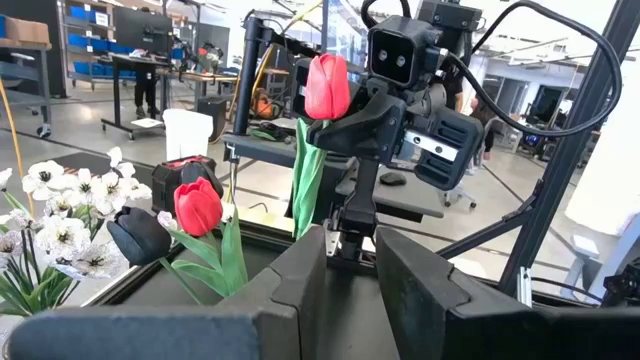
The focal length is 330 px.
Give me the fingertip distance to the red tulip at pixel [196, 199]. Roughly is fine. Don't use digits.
Seventeen centimetres
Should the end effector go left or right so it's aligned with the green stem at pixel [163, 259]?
Left
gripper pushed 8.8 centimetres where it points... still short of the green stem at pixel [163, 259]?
Yes
